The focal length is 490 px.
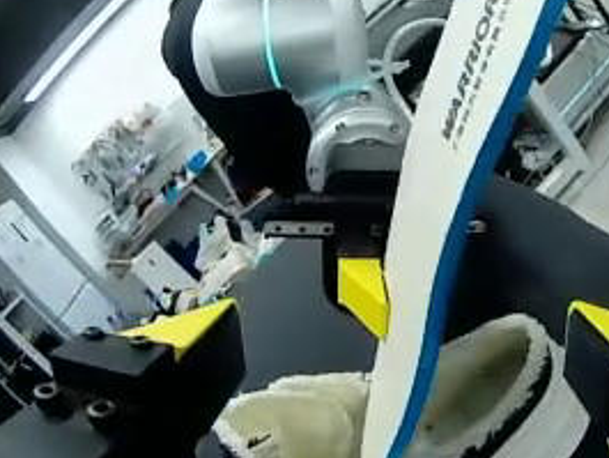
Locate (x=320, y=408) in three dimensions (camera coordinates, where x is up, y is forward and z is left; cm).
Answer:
(-8.5, 21.9, -0.4)

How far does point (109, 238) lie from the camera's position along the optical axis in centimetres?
473.7

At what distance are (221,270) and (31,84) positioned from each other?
409.7cm

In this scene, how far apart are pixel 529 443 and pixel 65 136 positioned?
5371 millimetres

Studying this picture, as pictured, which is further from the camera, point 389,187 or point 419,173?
point 389,187

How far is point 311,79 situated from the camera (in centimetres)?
41.8

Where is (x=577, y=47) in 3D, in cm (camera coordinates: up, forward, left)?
(64.4, 147.0, -98.4)

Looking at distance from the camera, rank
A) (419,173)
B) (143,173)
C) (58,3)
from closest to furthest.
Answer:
(419,173) < (58,3) < (143,173)

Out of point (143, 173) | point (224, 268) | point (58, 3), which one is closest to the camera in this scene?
point (224, 268)

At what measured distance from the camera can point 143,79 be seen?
15.276 ft

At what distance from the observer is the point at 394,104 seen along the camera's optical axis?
0.421 metres

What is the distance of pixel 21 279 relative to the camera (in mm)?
3685

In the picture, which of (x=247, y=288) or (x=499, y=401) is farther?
(x=247, y=288)

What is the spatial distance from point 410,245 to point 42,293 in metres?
4.374

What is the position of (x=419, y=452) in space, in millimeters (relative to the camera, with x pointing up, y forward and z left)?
(-91, 177, -41)

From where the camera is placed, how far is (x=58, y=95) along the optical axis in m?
4.618

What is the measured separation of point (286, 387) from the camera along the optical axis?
0.735ft

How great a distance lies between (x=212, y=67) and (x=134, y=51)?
186.71 inches

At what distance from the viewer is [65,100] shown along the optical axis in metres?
4.637

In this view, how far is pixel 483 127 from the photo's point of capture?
0.124 m

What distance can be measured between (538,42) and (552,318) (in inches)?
7.79

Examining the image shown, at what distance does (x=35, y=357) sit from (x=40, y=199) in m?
1.845

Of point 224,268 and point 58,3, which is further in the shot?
point 58,3
